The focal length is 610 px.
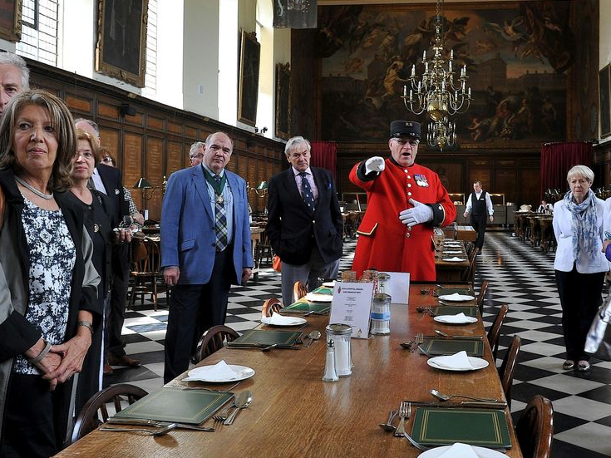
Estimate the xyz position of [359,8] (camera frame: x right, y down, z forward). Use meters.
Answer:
(2.08, -8.46, 23.05)

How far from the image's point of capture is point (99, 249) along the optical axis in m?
3.26

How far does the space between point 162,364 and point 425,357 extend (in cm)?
328

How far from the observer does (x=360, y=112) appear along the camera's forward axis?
23396 millimetres

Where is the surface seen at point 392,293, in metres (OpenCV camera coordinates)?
(0.45, 0.33, 3.13)

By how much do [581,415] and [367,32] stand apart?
69.8ft

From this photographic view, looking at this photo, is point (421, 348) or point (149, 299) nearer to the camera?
point (421, 348)

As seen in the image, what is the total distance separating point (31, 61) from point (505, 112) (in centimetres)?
1812

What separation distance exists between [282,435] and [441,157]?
869 inches

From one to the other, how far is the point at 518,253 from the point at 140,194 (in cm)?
873

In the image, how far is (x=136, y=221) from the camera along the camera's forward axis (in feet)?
19.9

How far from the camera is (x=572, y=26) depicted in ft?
70.1

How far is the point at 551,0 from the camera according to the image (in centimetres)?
2154

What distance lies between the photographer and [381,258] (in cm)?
380

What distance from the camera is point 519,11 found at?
72.0 feet

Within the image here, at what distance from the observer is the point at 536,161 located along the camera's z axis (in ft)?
72.2

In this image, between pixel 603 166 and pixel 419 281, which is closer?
pixel 419 281

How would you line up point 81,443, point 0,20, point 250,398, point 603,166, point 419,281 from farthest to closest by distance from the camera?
1. point 603,166
2. point 0,20
3. point 419,281
4. point 250,398
5. point 81,443

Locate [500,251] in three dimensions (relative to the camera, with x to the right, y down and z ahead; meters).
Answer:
(4.77, 0.55, 14.65)

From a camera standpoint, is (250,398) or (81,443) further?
(250,398)

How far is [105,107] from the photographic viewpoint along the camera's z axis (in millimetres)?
10025

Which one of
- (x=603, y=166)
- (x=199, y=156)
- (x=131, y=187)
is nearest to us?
(x=199, y=156)

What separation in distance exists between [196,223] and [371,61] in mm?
20547
